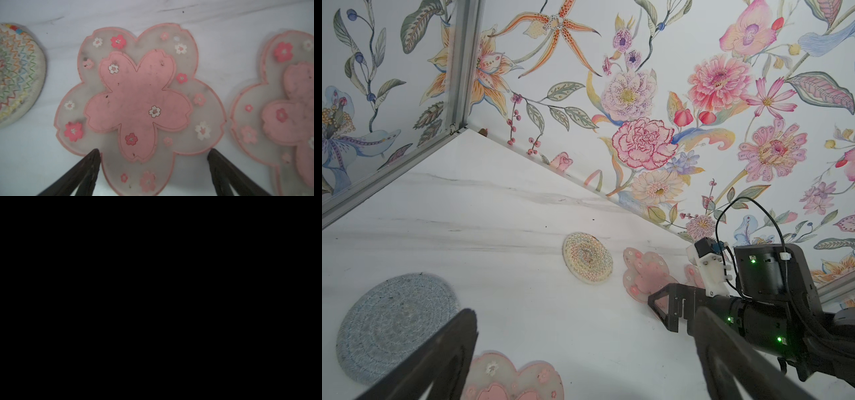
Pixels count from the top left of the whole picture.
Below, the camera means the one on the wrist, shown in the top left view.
- the pink flower coaster located at (x=141, y=101) lateral offset from the jaws: 0.010 m left
- remaining stroke from the gripper tips to the pink flower coaster located at (x=141, y=101): 0.028 m
- wrist cam up-down from the tool axis to the pink flower coaster located at (x=141, y=101): 0.033 m up
